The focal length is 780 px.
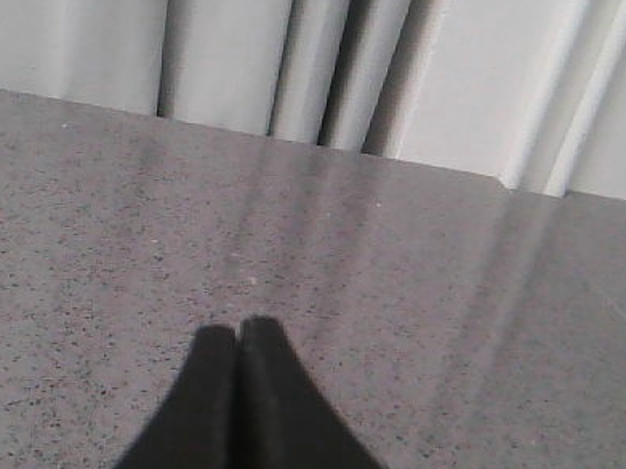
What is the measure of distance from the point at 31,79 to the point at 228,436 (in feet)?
2.254

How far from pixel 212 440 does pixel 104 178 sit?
0.523 m

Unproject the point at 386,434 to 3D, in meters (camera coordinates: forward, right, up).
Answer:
(0.409, 0.036, -0.099)

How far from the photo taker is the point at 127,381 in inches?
15.32

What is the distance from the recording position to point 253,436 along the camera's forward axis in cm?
9.0

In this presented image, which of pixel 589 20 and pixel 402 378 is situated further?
pixel 589 20

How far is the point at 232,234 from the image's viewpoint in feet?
1.826

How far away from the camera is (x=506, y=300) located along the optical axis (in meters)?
0.576

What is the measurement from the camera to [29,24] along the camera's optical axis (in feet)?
2.243

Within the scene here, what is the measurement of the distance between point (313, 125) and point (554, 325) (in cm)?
31.0

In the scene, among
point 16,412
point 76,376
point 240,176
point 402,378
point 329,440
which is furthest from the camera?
point 240,176

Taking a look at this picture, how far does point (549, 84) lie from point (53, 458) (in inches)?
23.03

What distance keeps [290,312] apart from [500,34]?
39.8 centimetres

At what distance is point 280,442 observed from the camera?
84mm

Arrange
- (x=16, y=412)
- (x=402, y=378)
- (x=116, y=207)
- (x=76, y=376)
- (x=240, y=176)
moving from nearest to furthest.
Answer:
1. (x=16, y=412)
2. (x=76, y=376)
3. (x=402, y=378)
4. (x=116, y=207)
5. (x=240, y=176)

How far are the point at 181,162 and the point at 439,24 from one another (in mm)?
279

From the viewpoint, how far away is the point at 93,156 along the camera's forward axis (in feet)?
2.015

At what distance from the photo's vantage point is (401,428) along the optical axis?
0.417m

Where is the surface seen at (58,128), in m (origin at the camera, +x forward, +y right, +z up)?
(0.641, -0.214, 0.088)

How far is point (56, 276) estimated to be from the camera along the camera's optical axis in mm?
452

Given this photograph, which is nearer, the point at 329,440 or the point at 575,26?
the point at 329,440

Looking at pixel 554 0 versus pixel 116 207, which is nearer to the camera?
pixel 116 207

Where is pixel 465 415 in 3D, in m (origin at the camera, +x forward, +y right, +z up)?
(0.442, 0.081, -0.096)
